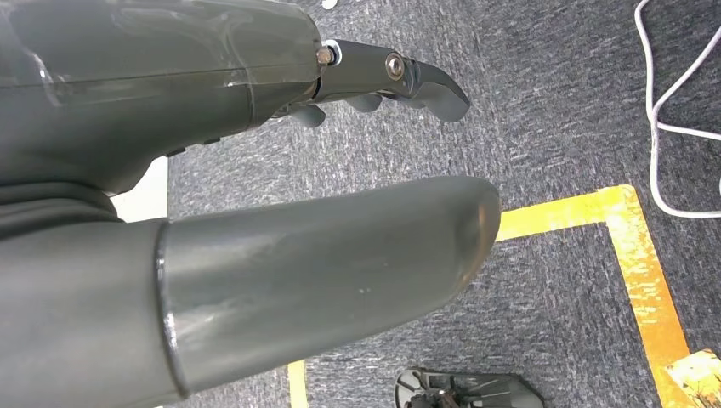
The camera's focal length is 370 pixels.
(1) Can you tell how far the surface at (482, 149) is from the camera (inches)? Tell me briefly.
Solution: Maybe 23.5 inches.
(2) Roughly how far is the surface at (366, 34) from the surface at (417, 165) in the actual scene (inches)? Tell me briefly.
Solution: Close to 12.4 inches.
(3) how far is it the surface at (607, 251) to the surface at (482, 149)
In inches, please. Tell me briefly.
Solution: Straight line: 9.1 inches.
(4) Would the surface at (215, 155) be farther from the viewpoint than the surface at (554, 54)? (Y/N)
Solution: Y.
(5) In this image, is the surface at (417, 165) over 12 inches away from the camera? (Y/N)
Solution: Y.
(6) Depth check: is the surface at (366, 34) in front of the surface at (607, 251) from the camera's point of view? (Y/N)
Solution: N.
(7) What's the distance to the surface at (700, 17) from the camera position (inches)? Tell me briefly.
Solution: Maybe 18.6 inches.
